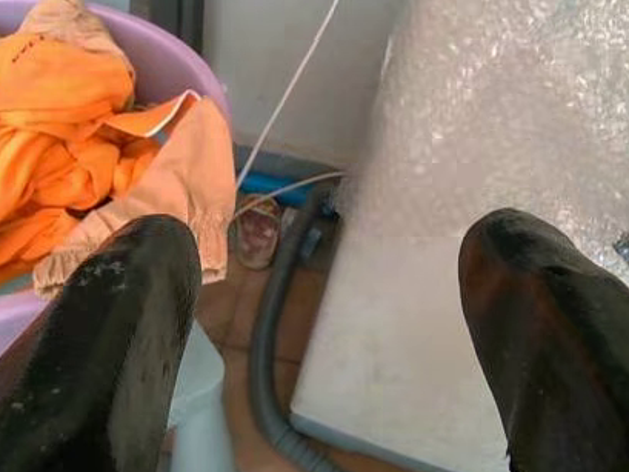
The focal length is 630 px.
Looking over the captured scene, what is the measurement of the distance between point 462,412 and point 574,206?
402mm

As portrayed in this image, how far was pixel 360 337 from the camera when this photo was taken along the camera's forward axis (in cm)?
69.3

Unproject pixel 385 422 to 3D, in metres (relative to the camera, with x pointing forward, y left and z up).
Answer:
(0.827, -0.092, -0.242)

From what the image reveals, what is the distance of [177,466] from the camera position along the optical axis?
0.802m

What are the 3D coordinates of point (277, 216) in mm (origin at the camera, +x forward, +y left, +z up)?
(1098, 65, 36)

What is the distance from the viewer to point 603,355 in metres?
0.065

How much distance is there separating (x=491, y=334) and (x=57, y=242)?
1.053 feet

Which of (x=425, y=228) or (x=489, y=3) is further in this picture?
(x=425, y=228)

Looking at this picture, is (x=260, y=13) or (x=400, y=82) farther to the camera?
(x=260, y=13)

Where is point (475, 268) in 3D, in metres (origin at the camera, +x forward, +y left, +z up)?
(0.099, -0.025, -0.005)

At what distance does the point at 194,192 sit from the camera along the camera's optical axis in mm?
360

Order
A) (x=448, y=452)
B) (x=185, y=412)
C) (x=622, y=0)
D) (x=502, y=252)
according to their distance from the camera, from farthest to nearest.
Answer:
1. (x=448, y=452)
2. (x=185, y=412)
3. (x=622, y=0)
4. (x=502, y=252)

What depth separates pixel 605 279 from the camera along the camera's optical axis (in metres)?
0.078

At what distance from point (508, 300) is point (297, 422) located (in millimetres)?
850

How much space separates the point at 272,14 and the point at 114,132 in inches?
25.68

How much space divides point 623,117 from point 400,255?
218mm

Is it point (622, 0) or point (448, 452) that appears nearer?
point (622, 0)

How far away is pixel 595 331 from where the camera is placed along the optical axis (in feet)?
0.223

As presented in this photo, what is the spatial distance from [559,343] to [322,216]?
104.2 cm

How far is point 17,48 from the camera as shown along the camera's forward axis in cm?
42.4

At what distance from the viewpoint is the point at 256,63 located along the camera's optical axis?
1052 millimetres

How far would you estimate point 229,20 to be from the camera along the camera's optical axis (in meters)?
1.009

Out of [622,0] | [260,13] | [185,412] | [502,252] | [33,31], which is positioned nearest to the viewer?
[502,252]
